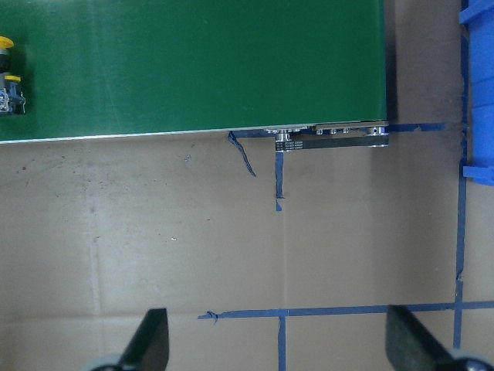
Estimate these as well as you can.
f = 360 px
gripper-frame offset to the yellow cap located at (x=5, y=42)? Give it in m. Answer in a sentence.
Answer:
In the end effector's own frame, reaching the yellow cap located at (x=5, y=42) takes a move of 0.269 meters left, 0.183 meters up and 0.236 meters forward.
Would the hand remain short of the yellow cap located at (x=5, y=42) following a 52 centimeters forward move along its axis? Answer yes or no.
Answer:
no
